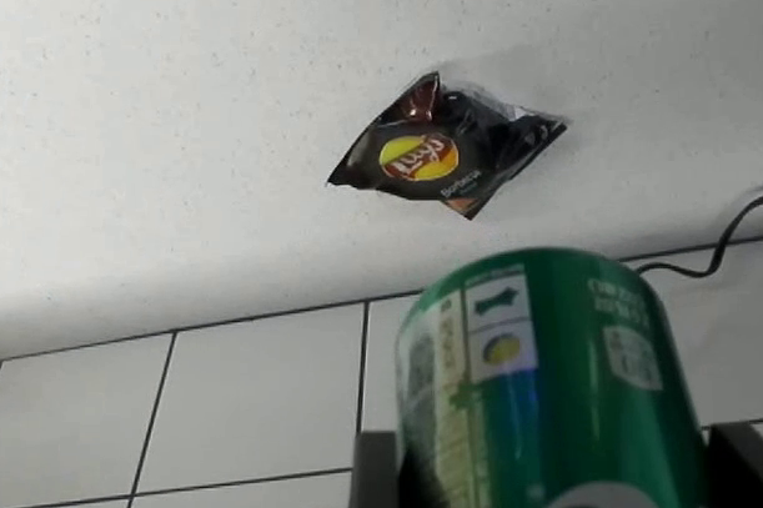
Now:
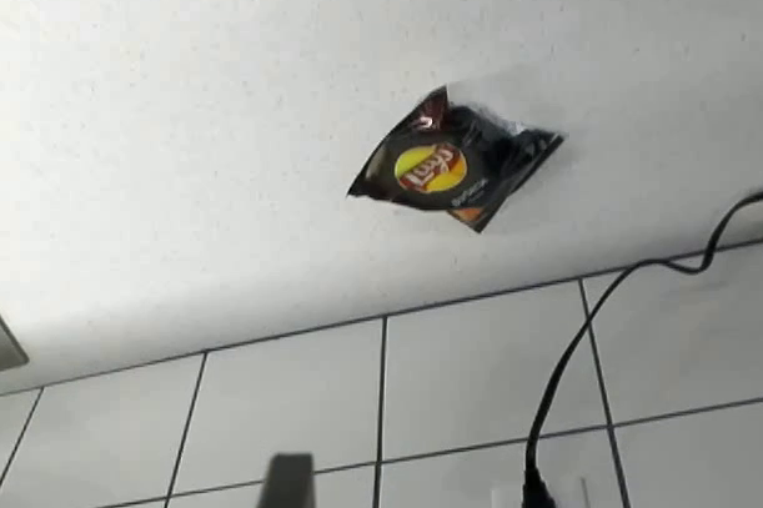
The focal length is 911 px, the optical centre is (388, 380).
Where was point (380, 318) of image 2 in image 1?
[361, 303]
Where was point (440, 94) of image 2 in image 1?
[431, 80]
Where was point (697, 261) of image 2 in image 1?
[705, 261]
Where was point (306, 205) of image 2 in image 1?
[283, 186]
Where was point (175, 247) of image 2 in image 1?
[140, 225]
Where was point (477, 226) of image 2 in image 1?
[468, 213]
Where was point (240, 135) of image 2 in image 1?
[210, 109]
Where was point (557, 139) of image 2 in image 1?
[559, 127]
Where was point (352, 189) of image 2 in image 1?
[333, 177]
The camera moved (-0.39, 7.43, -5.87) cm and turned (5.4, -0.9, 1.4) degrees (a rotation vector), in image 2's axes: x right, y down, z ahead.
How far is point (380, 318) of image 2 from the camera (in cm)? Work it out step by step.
In image 1: (361, 303)
Lens distortion: small
Corrected for the turn = (361, 303) rotated by (-5.4, 0.9, -1.4) degrees = (375, 390)
Shift in y = 390 − 318 = 72 px
Pixels from centre = 390 − 380 = 10 px
Depth = (focal length × move down − pixels from centre × move ahead) ÷ shift = (911 × 7.43 − 10 × (-5.87)) ÷ 72 = (6768.73 − (-58.7)) ÷ 72 = 6827.43 ÷ 72 = 94.8 cm
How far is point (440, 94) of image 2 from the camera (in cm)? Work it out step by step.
In image 1: (431, 80)
Lens distortion: small
Corrected for the turn = (431, 80) rotated by (-5.4, 0.9, -1.4) degrees = (438, 171)
Shift in y = 171 − 94 = 77 px
Pixels from centre = 171 − 380 = -209 px
Depth = (focal length × move down − pixels from centre × move ahead) ÷ shift = (911 × 7.43 − (-209) × (-5.87)) ÷ 77 = (6768.73 − 1226.83) ÷ 77 = 5541.9 ÷ 77 = 72.0 cm
